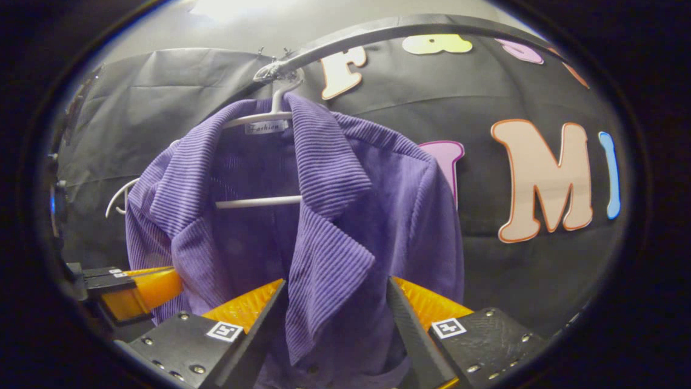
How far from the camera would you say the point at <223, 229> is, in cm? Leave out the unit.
15.6
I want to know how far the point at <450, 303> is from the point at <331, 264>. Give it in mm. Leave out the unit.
87
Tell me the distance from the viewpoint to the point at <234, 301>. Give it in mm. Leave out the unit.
89
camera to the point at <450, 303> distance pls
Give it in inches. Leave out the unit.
3.4
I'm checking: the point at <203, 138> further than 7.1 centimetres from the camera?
yes
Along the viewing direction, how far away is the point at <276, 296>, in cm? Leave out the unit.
10.7
